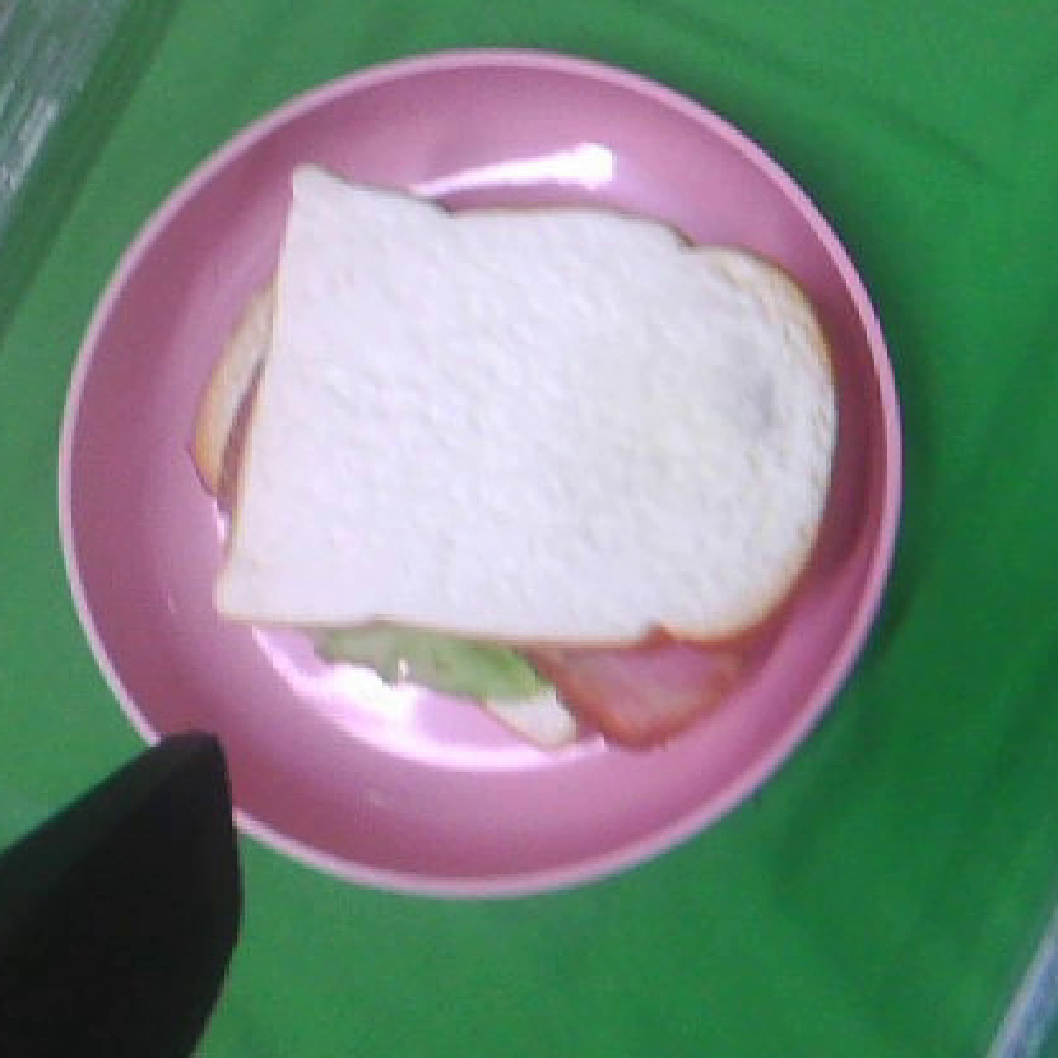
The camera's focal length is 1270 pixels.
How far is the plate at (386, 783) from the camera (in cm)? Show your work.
Actual size ~ 20.2 cm
Edge pixels: (174, 191), (792, 751)
Size in pixels = sqrt((792 - 174)**2 + (751 - 191)**2) = 834 px
Distance = focal length * actual size / size in pixels = 1270 * 20.2 / 834 = 30.8 cm
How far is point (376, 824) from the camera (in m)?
0.312
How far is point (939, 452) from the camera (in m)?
0.322
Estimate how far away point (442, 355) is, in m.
0.289
